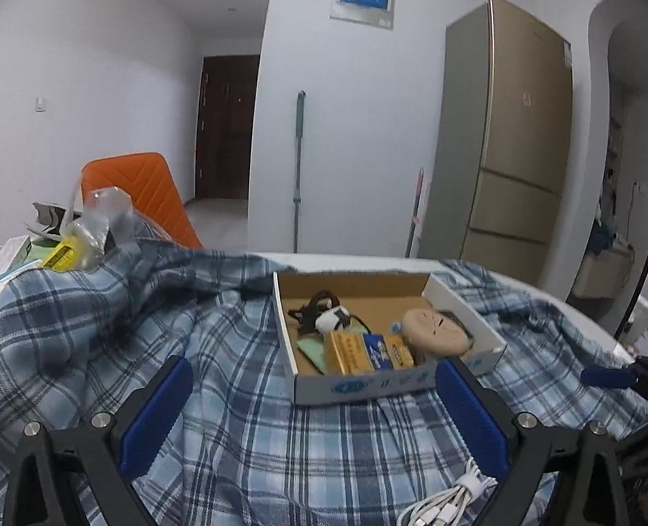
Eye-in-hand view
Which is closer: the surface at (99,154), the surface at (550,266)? The surface at (550,266)
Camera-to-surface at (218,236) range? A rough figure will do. ~2.8 m
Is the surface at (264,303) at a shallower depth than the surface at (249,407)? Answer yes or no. No
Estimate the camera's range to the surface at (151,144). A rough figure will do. ~2.4 m
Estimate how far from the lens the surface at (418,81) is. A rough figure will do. ~1.2 m
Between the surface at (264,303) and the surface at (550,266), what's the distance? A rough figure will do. ~1.6 m
